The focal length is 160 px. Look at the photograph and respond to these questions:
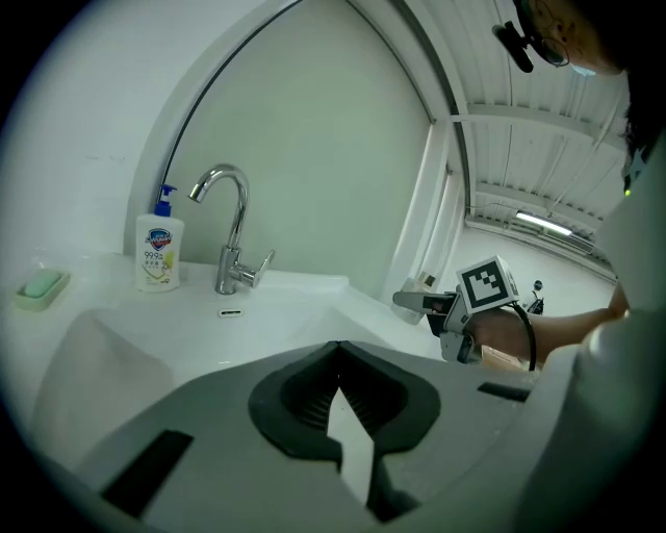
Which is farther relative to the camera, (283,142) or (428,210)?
(428,210)

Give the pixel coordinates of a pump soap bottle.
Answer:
(159, 251)

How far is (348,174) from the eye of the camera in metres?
0.713

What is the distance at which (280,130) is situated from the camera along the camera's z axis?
0.440 meters

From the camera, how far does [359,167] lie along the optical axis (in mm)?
749

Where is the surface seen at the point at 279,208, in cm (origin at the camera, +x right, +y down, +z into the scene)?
(-20.4, -21.3, 54.8)

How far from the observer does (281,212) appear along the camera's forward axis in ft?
1.834

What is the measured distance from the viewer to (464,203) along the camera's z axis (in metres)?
2.612

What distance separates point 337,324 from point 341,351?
0.389m

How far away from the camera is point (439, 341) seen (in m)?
0.404

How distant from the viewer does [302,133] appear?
1.622 feet

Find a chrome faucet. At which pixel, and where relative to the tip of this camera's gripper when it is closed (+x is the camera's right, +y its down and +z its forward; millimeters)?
[228,269], offset (-244, -46, 202)

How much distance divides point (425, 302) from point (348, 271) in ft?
2.381

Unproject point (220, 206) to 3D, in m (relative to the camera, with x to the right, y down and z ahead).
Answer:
(-0.355, -0.185, 0.410)

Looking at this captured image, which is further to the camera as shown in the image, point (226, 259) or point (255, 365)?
point (226, 259)

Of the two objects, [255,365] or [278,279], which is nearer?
[255,365]

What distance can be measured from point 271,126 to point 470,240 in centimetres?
442.3

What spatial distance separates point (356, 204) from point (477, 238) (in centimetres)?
398.2

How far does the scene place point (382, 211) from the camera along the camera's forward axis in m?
1.021
